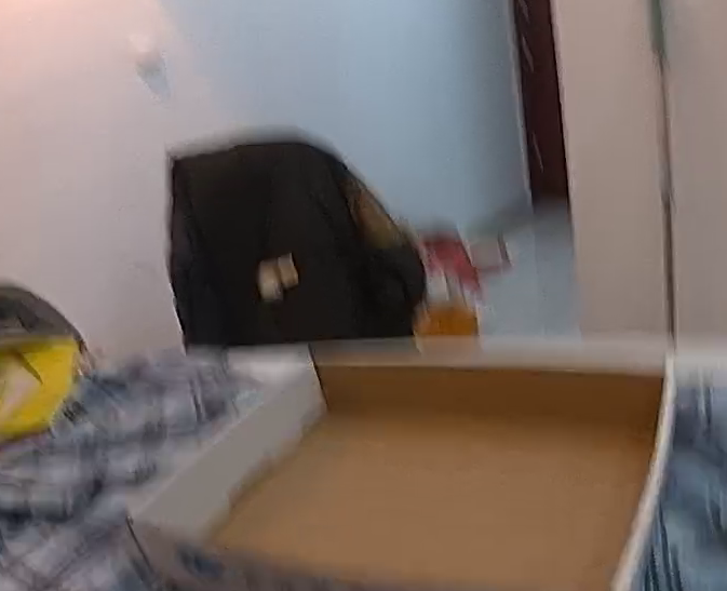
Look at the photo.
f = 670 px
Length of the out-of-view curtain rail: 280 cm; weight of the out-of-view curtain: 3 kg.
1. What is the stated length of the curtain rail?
The stated length of the curtain rail is 280 cm.
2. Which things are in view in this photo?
The photo shows an open box, a checked cloth, a large dark object resembling a chair back, a yellow and grey item, some red and orange items, and pale walls.
3. How much farther off is pixel column 587, row 193 than pixel column 232, row 484?
1.24 m
4. Work out how far the dark chair seen at column 282, row 243 is from the camera's viewpoint.
1.59 m
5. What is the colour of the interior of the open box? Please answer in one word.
Brown
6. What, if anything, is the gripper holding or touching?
No gripper is visible.
7. Depth reading at pixel column 544, row 79?
4.25 m
